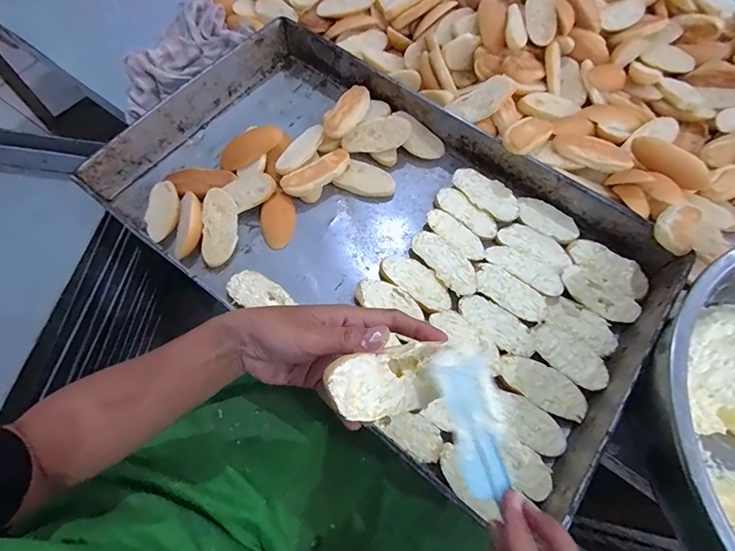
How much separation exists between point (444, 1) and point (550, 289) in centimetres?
46.4

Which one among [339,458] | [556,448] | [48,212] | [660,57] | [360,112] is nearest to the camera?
[556,448]

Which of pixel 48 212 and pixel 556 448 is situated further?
pixel 48 212

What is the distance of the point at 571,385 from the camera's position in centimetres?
41.5

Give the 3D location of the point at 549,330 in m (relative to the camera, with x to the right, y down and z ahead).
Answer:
(0.199, 0.060, 0.439)

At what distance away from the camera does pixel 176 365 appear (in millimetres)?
296

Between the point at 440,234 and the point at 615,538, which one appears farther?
the point at 615,538

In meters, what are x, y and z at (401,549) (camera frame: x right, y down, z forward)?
(0.035, 0.282, 0.419)

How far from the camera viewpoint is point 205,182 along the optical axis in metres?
0.507

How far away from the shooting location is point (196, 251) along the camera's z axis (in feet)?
1.565

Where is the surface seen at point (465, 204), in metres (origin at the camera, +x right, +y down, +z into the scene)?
(0.123, -0.091, 0.502)

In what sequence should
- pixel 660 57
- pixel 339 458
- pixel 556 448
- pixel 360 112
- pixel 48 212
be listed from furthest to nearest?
1. pixel 48 212
2. pixel 660 57
3. pixel 360 112
4. pixel 339 458
5. pixel 556 448

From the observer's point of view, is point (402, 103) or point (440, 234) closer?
point (440, 234)

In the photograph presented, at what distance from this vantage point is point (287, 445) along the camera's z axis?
41.4 cm

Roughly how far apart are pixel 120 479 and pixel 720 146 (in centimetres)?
80.2

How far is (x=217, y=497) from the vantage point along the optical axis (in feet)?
1.176

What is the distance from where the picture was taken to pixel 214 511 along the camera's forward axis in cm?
35.2

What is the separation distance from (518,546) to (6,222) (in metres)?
0.954

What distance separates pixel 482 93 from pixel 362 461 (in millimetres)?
473

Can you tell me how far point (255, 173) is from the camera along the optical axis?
50.6 centimetres

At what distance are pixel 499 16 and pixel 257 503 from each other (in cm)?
67.4

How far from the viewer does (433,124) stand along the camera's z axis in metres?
0.527

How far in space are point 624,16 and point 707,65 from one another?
0.458 feet
